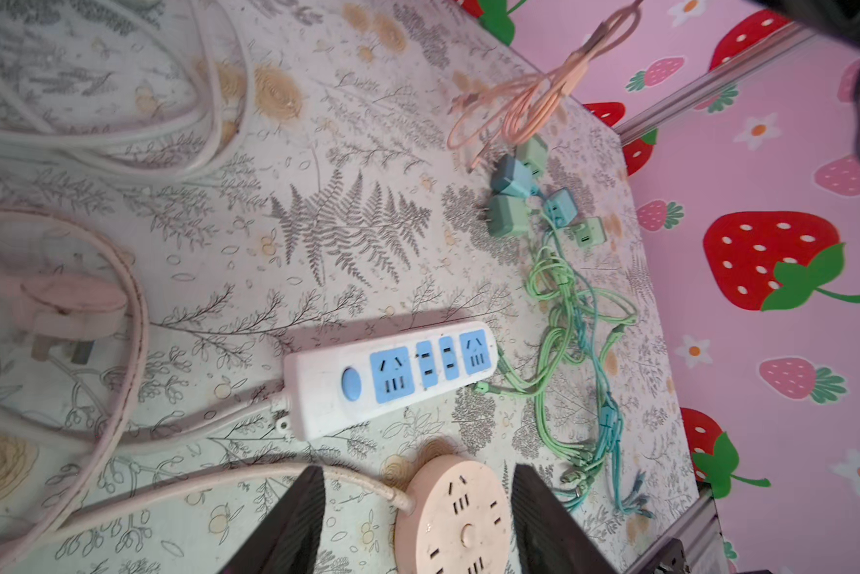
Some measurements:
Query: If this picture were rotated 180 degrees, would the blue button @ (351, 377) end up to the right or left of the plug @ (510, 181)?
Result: right
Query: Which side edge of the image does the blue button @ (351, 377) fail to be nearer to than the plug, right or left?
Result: right
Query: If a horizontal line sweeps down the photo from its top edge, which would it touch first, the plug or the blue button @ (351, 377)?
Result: the plug
